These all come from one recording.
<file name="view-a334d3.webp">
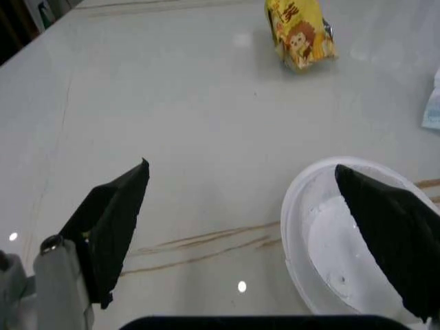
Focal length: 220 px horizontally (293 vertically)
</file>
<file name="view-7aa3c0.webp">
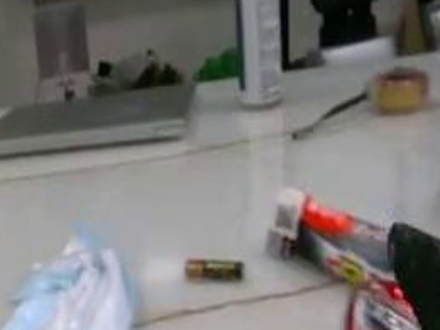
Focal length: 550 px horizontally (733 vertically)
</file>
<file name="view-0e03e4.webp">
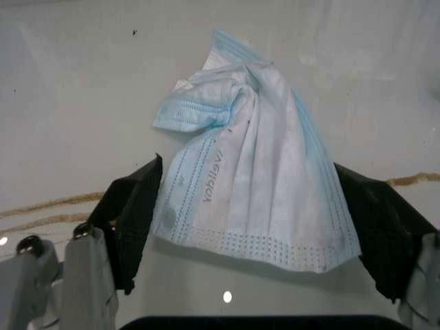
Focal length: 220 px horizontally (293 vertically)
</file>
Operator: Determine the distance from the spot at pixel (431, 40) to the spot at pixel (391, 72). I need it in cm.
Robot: Straight line: 5.6 centimetres.
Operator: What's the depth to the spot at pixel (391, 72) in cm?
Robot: I'd say 16.3 centimetres.
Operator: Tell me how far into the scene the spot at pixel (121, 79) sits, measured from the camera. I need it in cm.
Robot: Depth: 19.5 centimetres.
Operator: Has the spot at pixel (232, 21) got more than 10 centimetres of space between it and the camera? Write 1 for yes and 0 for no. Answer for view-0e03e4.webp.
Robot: 1
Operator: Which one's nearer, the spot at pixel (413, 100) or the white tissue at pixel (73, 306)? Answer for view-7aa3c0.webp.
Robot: The white tissue at pixel (73, 306) is nearer.
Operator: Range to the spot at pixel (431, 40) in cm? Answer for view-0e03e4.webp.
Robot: Looks like 18.1 centimetres.
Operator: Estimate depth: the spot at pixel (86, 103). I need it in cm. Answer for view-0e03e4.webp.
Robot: Roughly 18.2 centimetres.
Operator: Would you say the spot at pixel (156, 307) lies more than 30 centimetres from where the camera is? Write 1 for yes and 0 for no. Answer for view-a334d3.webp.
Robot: 0
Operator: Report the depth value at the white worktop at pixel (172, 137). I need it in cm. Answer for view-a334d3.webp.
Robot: 21.1 centimetres, roughly.
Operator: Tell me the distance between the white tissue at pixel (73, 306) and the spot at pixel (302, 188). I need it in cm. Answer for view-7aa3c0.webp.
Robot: It comes to 24.1 centimetres.
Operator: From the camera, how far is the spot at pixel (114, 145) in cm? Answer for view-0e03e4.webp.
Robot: 15.2 centimetres or so.
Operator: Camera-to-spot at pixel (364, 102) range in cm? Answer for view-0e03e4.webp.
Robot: The depth is 15.0 centimetres.
